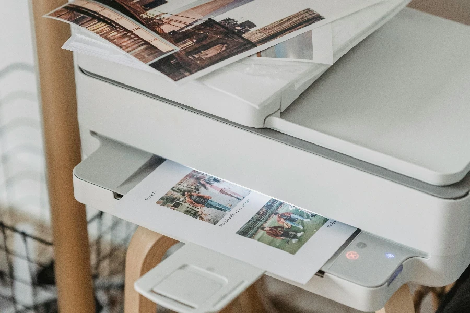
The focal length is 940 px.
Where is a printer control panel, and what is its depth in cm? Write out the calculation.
Position in the image: (371, 260)
Edges: (321, 267), (425, 254)
Apparent span = sqrt((425 - 321)**2 + (267 - 254)**2) = 105 px
Real span ~ 9.5 cm
Distance from the camera = focal length * real span / apparent span = 940 * 9.5 / 105 = 85.0 cm
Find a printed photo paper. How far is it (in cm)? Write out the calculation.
Position in the image: (233, 220)
Edges: (130, 191), (335, 250)
Apparent span = sqrt((335 - 130)**2 + (250 - 191)**2) = 213 px
Real span ~ 20.5 cm
Distance from the camera = focal length * real span / apparent span = 940 * 20.5 / 213 = 90.5 cm
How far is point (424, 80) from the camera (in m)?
0.953
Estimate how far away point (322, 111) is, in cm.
90.1
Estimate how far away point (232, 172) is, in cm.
92.7
